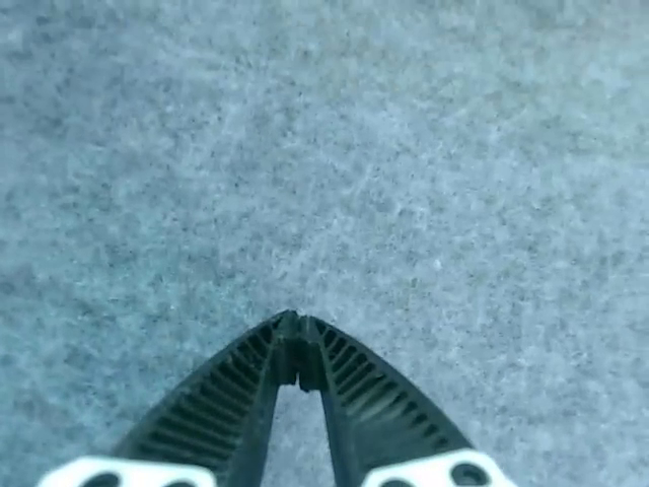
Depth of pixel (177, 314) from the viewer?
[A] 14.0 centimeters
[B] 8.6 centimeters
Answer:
A
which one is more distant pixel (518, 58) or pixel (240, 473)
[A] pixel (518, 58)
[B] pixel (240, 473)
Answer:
A
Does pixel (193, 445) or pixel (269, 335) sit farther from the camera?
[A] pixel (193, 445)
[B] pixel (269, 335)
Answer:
B
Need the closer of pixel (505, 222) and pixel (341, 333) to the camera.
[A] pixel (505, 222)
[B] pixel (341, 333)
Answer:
B
